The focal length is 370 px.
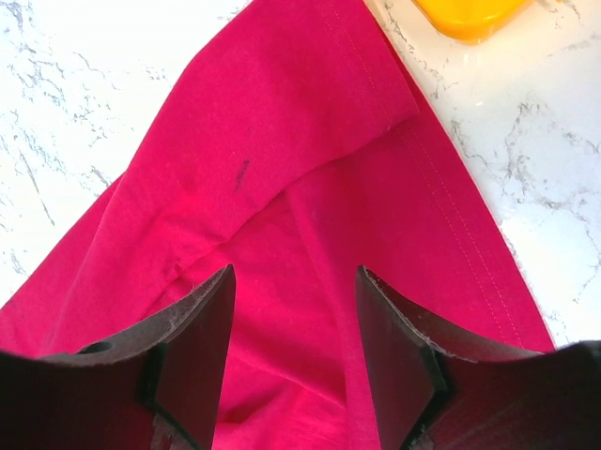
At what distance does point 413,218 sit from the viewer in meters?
0.196

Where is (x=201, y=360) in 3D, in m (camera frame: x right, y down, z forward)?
(-0.026, 0.036, 0.099)

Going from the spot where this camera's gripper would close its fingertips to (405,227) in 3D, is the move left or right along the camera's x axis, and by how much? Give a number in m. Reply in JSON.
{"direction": "right", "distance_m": 0.059}

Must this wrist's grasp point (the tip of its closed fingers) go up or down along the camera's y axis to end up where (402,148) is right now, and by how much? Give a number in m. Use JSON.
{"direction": "up", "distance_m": 0.062}

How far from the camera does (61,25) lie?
0.308 m

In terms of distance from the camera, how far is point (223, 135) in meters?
0.232

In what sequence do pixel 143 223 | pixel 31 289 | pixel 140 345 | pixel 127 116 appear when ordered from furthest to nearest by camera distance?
pixel 31 289 > pixel 127 116 > pixel 143 223 > pixel 140 345

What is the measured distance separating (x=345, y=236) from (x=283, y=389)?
0.354 feet

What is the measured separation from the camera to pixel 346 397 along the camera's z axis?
19.9 cm

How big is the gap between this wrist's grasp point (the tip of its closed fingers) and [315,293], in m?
0.079

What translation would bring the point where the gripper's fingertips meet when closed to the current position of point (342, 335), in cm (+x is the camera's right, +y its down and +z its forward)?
(2.5, 3.8, 4.7)

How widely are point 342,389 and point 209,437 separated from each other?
0.121 meters

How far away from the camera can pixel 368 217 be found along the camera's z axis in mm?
202

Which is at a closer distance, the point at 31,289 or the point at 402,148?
the point at 402,148

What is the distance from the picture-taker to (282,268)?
231 millimetres

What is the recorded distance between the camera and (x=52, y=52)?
31.4 centimetres

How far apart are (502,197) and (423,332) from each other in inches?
5.11

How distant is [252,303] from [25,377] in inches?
7.92

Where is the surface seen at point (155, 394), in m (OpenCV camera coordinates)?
(-0.027, 0.032, 0.068)

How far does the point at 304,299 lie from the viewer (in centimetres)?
22.7

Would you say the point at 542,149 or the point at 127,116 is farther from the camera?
the point at 127,116

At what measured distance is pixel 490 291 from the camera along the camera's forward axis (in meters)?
0.184

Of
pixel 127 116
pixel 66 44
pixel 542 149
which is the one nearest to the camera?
pixel 542 149

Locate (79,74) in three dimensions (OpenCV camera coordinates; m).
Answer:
(-0.183, -0.126, 0.302)

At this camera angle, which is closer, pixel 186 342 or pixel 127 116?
pixel 186 342

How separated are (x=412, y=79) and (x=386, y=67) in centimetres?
1.6

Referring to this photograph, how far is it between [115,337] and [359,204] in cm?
14.6
